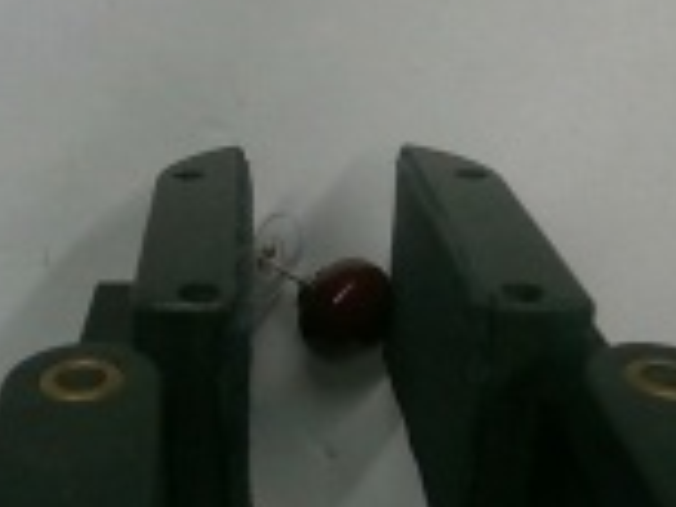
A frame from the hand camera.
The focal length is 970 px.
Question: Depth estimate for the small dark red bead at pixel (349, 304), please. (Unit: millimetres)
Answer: 105 mm.

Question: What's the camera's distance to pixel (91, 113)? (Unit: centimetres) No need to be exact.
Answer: 11 cm.

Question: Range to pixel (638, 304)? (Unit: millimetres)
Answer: 116 mm.

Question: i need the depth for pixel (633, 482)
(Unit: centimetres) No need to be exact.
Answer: 7 cm.

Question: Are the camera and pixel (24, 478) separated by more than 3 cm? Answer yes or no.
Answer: Yes.

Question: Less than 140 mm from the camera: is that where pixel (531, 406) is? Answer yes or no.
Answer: Yes.

